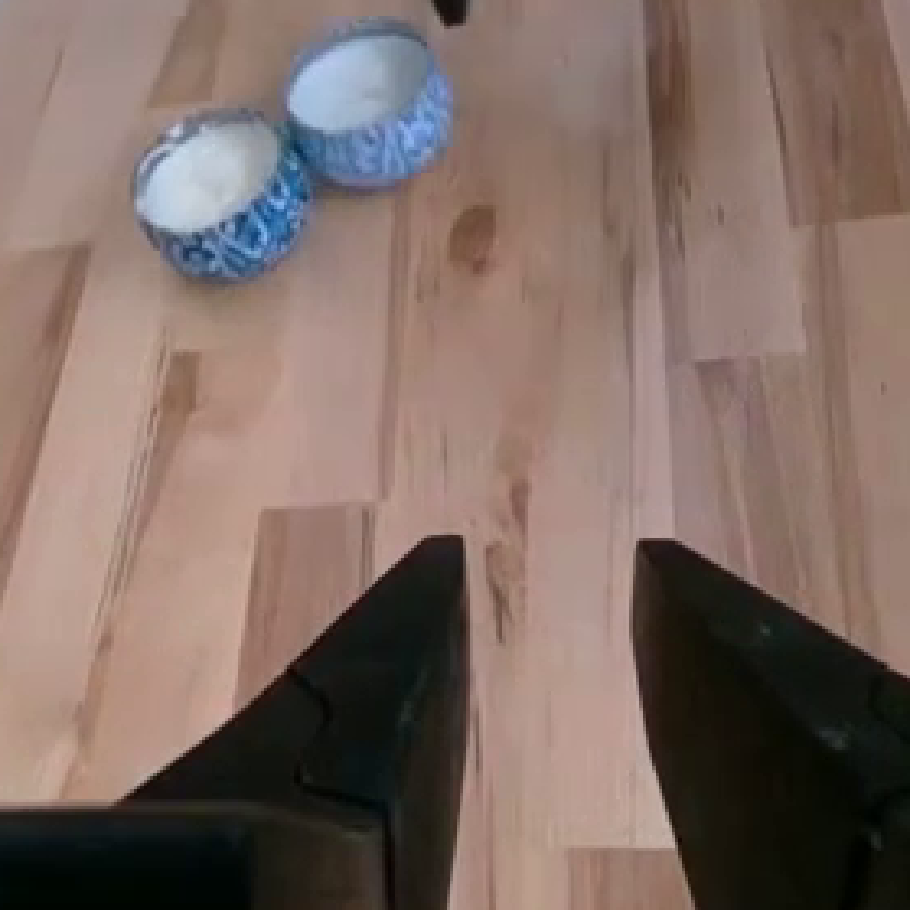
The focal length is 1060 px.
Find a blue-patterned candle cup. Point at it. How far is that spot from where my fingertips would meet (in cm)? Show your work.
Where the fingertips would meet: at (568, 576), depth ~ 10.9 cm
Blue-patterned candle cup: at (370, 96), depth ~ 39.3 cm
Forward = object depth - fingertip depth = 39.3 - 10.9 = 28.4 cm
Right of the fingertips ~ -4.6 cm
Down from the fingertips ~ -13.1 cm
Distance = sqrt(forward**2 + right**2 + down**2) = sqrt(28.4**2 + (-4.6)**2 + (-13.1)**2) = 31.6 cm
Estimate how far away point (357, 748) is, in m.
0.063
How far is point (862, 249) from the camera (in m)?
0.344
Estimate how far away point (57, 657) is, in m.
0.337
